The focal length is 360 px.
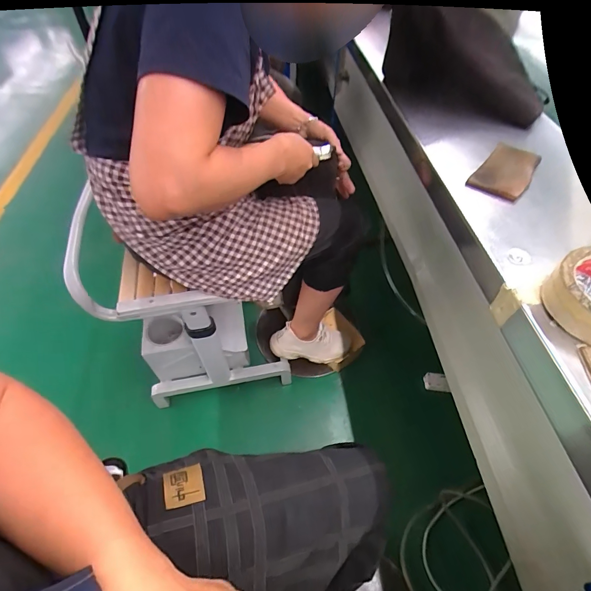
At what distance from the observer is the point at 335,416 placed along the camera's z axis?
1.039 meters

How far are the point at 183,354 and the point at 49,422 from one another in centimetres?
56.8

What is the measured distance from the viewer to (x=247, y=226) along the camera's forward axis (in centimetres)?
63.8

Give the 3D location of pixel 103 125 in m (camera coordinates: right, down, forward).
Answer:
(-0.289, -0.255, 0.535)

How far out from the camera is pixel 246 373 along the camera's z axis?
1.001 metres

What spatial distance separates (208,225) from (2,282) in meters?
1.161

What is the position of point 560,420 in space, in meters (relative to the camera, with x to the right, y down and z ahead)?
(0.253, 0.119, 0.340)

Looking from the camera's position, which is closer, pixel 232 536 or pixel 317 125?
pixel 232 536

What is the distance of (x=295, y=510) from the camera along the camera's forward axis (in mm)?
416

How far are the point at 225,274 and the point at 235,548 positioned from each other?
42.7cm

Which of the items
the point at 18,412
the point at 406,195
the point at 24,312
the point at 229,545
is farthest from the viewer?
the point at 24,312

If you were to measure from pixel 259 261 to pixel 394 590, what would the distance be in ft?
2.533

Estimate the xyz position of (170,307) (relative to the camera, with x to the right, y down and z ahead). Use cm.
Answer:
(-24.5, 2.3, 69.7)

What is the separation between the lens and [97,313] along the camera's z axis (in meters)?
0.679

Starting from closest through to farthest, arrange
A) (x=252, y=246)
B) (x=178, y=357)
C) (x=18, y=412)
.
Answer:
(x=18, y=412)
(x=252, y=246)
(x=178, y=357)

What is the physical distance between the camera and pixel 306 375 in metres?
1.074

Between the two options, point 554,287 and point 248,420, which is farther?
point 248,420

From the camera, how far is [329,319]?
3.626 feet

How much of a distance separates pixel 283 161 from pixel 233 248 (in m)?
0.178

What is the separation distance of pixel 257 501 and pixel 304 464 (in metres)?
0.082

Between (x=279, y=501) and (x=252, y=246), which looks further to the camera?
(x=252, y=246)

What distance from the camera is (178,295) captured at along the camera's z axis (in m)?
0.696

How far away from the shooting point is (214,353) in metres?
0.919
